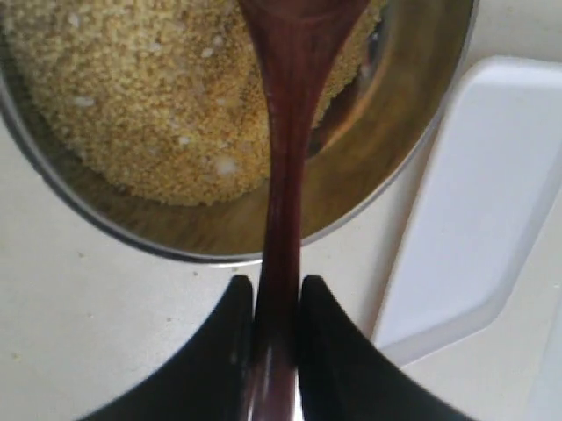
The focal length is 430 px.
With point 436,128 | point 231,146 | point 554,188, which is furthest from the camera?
point 554,188

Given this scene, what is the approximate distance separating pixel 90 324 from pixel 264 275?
0.419 feet

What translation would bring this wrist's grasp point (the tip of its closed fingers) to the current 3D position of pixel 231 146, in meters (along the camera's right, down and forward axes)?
(-0.015, -0.047, 0.020)

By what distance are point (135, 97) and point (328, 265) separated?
18.7 centimetres

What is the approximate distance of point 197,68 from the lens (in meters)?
0.12

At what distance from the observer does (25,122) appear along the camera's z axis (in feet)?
0.30

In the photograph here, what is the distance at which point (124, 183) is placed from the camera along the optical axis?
0.12 meters

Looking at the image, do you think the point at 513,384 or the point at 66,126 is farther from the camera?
the point at 513,384

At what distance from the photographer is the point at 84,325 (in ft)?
0.64

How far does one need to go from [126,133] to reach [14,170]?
0.203 feet

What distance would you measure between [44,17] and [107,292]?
0.13 m

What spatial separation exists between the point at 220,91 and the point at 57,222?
0.283ft

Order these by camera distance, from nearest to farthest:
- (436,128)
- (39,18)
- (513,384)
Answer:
(39,18), (436,128), (513,384)

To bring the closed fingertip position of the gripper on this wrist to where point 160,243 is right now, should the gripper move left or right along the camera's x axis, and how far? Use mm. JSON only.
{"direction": "left", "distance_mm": 32}

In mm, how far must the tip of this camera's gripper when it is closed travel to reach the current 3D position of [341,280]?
173

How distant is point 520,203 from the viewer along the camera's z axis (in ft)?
1.23

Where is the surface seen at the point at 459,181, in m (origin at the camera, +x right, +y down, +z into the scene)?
(0.127, -0.007, 0.307)

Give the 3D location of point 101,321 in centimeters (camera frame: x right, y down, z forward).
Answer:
(-8.1, 5.9, 19.8)

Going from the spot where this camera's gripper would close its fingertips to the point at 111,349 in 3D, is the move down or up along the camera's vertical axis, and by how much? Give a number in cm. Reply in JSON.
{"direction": "down", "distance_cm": 4.3}

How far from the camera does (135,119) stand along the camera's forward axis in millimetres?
115

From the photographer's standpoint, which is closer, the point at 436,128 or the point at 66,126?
the point at 66,126

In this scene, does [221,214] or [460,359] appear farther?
[460,359]

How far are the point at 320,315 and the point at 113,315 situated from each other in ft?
0.46

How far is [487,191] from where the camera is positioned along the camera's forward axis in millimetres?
335

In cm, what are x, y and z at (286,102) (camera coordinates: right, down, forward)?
(0.2, -2.2, 10.5)

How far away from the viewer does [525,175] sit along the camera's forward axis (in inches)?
14.05

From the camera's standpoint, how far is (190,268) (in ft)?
0.69
